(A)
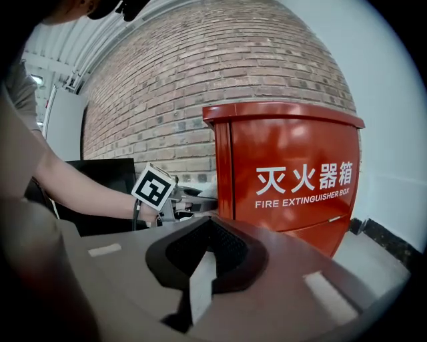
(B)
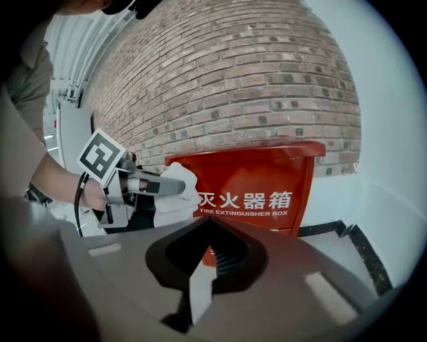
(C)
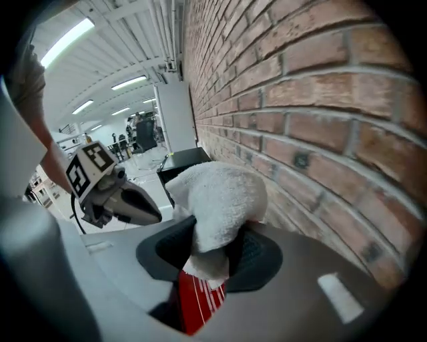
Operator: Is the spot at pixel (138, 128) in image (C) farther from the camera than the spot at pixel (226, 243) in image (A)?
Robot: yes
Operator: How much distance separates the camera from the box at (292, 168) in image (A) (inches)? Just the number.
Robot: 5.1
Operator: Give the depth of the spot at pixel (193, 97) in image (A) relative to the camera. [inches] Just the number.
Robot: 16.3
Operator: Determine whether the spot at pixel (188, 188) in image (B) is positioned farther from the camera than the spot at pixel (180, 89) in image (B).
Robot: no
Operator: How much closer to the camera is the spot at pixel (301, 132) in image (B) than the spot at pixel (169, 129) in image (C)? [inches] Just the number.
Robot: 53.6
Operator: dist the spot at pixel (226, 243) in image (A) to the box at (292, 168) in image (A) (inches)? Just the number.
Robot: 5.6
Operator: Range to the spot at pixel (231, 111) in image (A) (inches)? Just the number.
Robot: 5.2
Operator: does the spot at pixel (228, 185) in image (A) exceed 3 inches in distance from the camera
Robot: yes
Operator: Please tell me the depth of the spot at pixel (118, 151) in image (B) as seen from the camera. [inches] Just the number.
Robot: 4.5
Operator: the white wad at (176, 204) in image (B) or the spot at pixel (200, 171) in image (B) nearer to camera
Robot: white wad at (176, 204) in image (B)
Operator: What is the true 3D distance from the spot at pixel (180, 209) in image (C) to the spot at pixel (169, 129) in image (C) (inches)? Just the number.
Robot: 75.6
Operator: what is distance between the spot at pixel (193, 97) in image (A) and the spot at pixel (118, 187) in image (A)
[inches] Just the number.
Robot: 21.4
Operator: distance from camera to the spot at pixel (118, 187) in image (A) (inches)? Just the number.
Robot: 14.1
